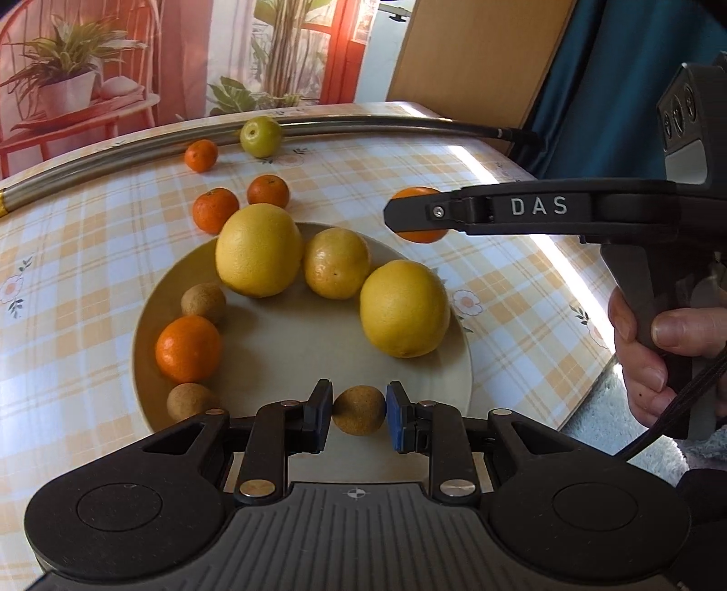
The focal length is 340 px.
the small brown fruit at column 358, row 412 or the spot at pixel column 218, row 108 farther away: the spot at pixel column 218, row 108
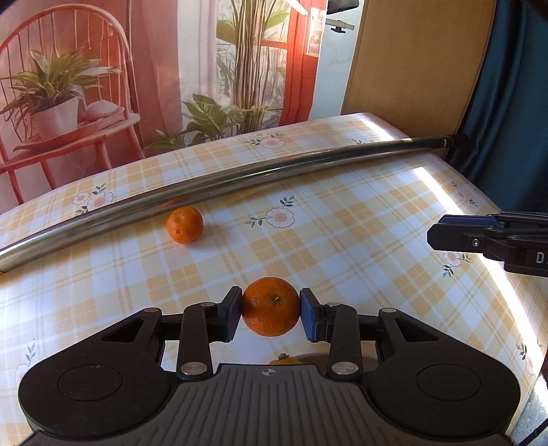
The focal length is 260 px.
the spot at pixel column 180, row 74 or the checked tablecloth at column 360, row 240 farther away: the spot at pixel column 180, row 74
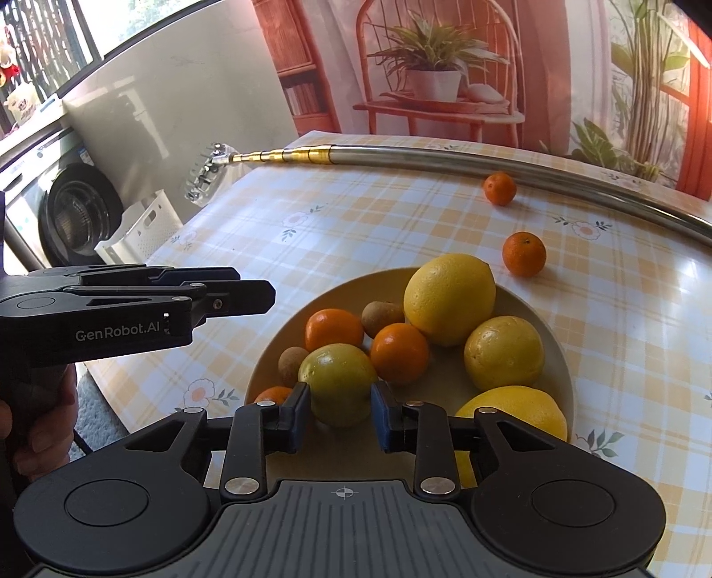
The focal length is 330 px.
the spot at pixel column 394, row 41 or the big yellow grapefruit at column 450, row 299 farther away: the spot at pixel column 394, row 41
